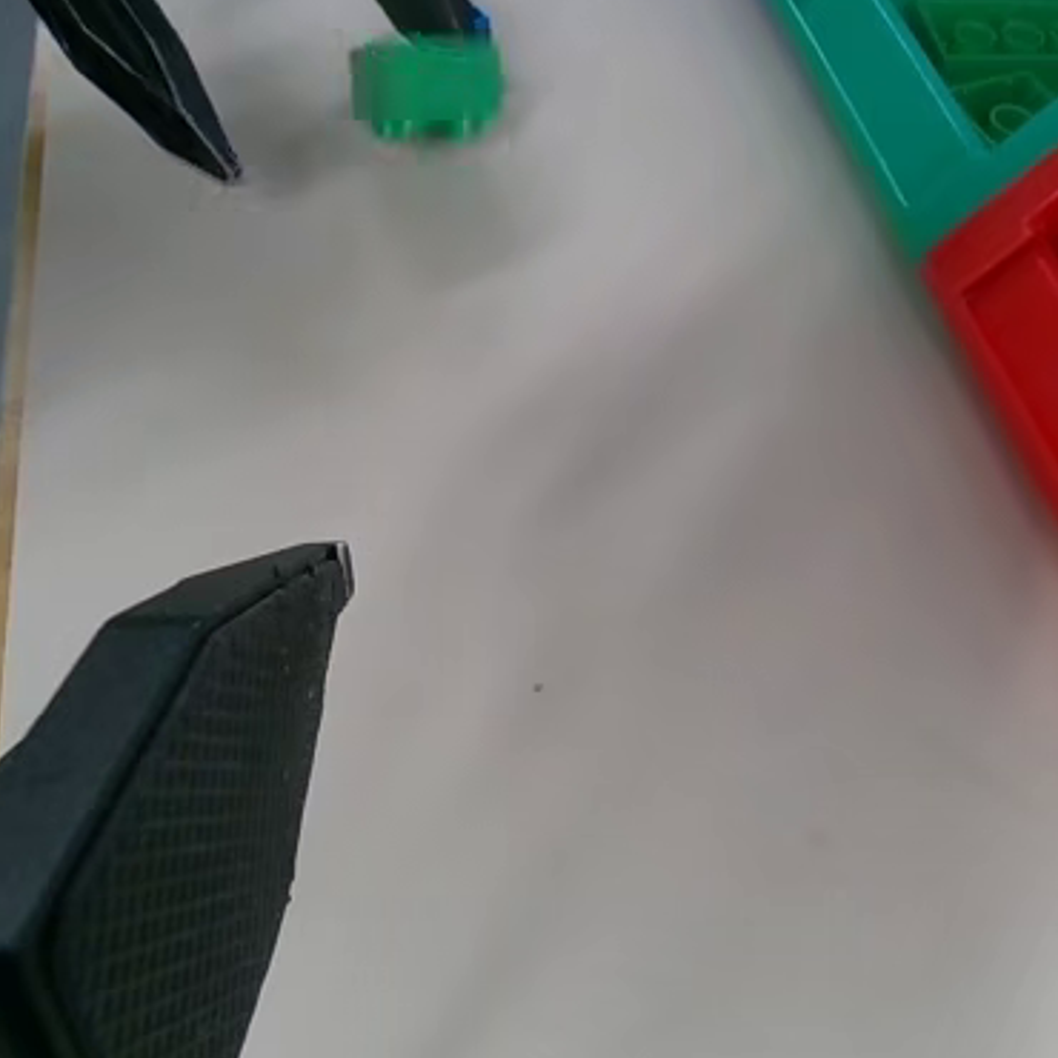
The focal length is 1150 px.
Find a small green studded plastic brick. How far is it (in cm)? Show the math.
Pixel: (416, 87)
Edges: (352, 91), (503, 84)
Size in the image = √((503 - 352)² + (91 - 84)²) = 151 px
Real size ≈ 4.0 cm
Distance from the camera = focal length × real size / size in the image = 1150 × 4.0 / 151 = 30.5 cm
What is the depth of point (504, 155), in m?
0.31
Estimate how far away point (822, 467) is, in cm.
26.3
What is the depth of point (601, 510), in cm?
25.2
